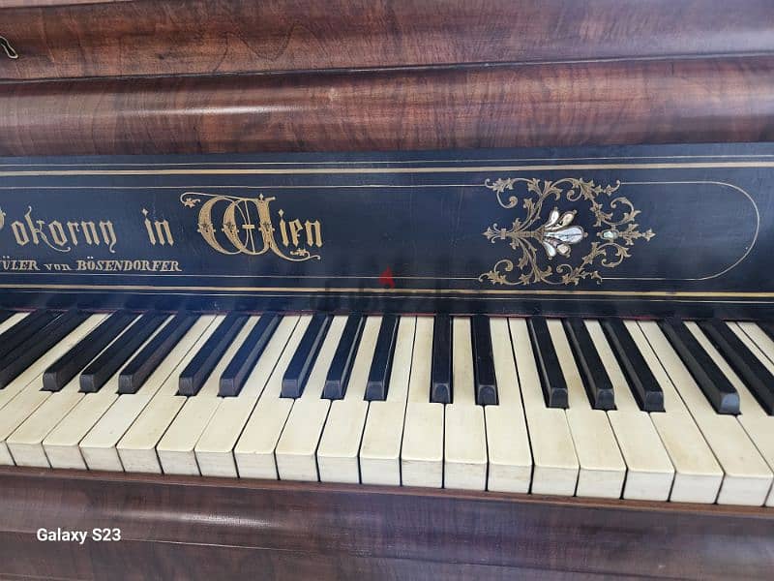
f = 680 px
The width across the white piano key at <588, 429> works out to 2.3cm.
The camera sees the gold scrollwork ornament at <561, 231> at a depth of 48.5cm.
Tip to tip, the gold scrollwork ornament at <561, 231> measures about 11.8cm.
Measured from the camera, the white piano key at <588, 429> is 40.9cm away.
